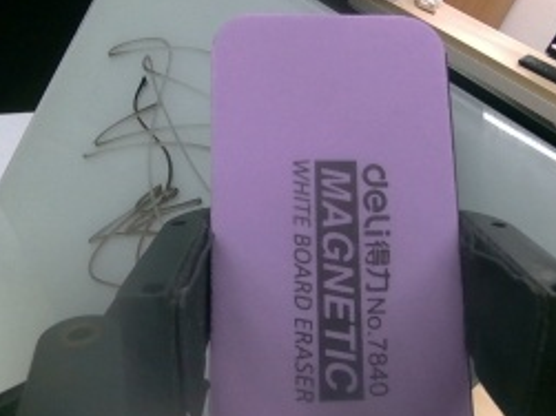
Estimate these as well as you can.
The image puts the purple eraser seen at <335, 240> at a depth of 9.1cm.
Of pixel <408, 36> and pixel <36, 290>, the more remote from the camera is pixel <36, 290>.
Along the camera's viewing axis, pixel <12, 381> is 21.4cm out.
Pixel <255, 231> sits 9.2cm from the camera.
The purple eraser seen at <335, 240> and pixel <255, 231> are 1.5cm apart.
